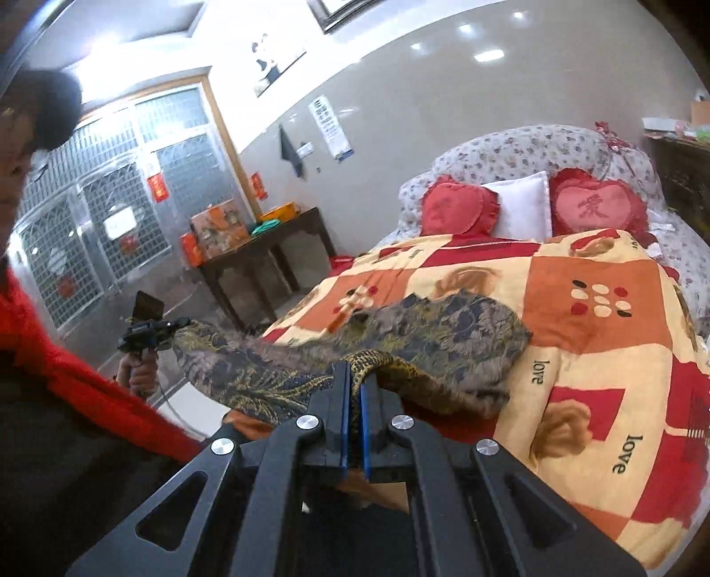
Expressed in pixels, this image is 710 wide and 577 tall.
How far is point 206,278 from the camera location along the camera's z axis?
7.316ft

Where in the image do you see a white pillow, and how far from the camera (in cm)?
[522, 204], 84.4 cm

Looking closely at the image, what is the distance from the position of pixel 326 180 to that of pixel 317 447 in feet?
7.11

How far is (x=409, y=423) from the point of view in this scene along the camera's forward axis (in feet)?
0.27

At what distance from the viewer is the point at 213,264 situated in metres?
1.99

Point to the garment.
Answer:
(444, 333)

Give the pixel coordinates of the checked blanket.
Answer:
[599,355]

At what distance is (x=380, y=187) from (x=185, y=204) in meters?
1.82

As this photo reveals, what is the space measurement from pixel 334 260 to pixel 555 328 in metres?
2.00

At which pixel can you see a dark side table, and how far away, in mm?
[262,252], 1949 mm

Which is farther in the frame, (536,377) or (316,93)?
(316,93)

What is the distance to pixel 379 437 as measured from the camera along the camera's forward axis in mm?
79

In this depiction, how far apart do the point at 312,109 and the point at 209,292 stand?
1870 millimetres

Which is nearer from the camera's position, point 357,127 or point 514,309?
point 514,309

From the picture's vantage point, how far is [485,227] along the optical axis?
89.0cm

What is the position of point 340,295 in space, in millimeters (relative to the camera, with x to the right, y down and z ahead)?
(-45, -7, 826)

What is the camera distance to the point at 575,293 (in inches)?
15.46

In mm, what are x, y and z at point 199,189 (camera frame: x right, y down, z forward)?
(-1530, -1063, 2213)

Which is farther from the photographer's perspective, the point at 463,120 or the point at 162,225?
the point at 162,225

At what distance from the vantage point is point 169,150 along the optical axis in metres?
1.91

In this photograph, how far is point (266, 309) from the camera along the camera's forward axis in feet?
6.24
